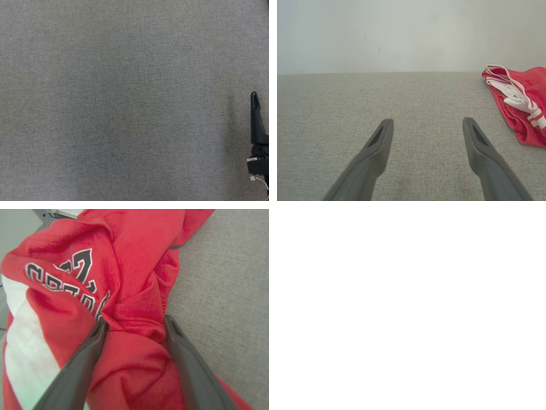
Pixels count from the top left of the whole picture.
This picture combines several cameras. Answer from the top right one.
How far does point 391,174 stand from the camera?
0.525ft

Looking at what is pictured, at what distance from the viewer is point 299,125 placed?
227 mm

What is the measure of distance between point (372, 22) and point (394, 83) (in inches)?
10.05

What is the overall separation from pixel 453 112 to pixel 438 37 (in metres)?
0.315

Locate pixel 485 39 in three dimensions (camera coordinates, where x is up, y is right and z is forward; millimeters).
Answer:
(168, 203, 466)

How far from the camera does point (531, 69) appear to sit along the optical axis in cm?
27.1

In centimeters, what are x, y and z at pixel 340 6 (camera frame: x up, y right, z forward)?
(23.7, -17.5, 47.8)

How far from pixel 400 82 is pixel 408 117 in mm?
107

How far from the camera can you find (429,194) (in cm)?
14.1

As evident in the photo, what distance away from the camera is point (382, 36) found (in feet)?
1.646

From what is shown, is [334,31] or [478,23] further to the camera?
[334,31]

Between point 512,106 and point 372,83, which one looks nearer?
point 512,106

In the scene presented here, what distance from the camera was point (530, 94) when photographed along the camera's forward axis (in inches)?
8.47

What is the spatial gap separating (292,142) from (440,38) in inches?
16.22

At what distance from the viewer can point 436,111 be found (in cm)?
23.3

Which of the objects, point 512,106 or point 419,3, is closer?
point 512,106

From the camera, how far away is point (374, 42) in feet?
1.682

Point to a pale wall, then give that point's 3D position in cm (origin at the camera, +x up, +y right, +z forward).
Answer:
(419,20), at (20.6, 2.3, 46.8)
